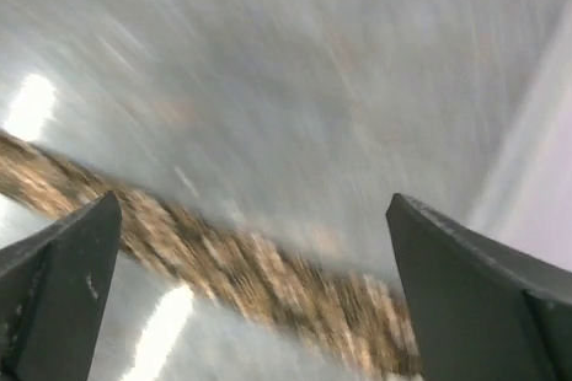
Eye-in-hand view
Question: lateral offset of the strip from the gripper fingers, in centimetres? Round it. Reply in plain English.
Answer: Best guess: 8 cm right.

Question: Project the fingertip-to-strip vector onto the approach axis: how long is it, in centimetres? Round it. Reply in plain English.
Answer: That'd be 7 cm.

